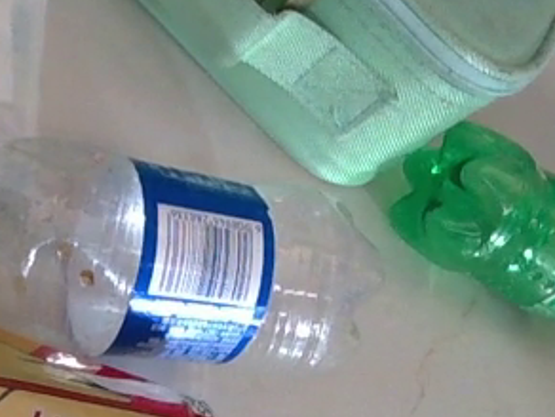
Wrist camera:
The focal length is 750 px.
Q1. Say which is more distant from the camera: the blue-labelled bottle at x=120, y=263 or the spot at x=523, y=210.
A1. The spot at x=523, y=210

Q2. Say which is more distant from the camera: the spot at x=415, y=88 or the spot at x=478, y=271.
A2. The spot at x=478, y=271

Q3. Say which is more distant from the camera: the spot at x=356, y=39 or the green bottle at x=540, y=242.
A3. The green bottle at x=540, y=242

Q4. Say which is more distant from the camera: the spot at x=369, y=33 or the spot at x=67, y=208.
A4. The spot at x=369, y=33

